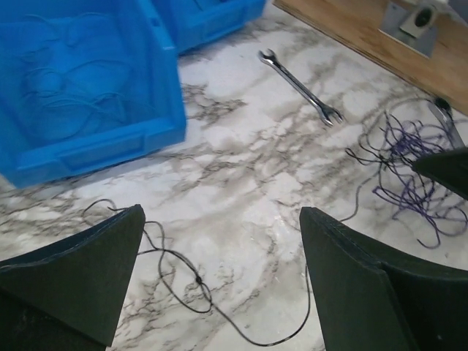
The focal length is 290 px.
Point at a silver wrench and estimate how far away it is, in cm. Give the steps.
Location: (325, 111)
Opposite edges: (266, 52), (330, 116)
Span in pixels = √((330 - 266)² + (116 - 52)²) = 91 px
Real span ≈ 13.1 cm
Distance = focal length × real span / span in pixels = 290 × 13.1 / 91 = 41.7 cm
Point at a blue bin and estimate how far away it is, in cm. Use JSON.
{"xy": [91, 94], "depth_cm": 31.3}
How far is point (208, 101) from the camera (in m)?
0.351
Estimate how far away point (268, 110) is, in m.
0.366
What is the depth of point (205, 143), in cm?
32.6
